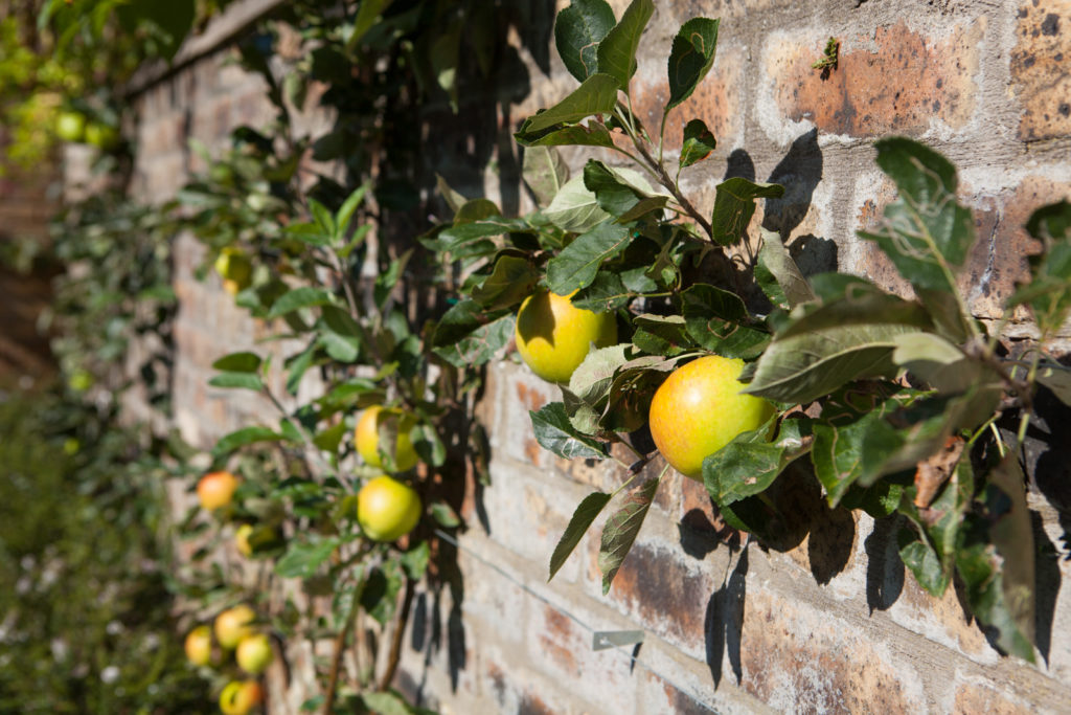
camera to the green apple seen at 387,509 distance pls

1079 millimeters

What is the distance between the camera and the red brick seen at 880,81?

677 millimeters

Quick check: width of the green leaf seen at 923,216?

58 millimeters

The ripe yellow apple seen at 703,411 to the green leaf seen at 923,216, how far?

190 millimeters

Edge to edge, how wide is the ripe yellow apple seen at 703,411?

75 millimeters

What gripper opening do I need for the green apple seen at 387,509?

66 millimeters

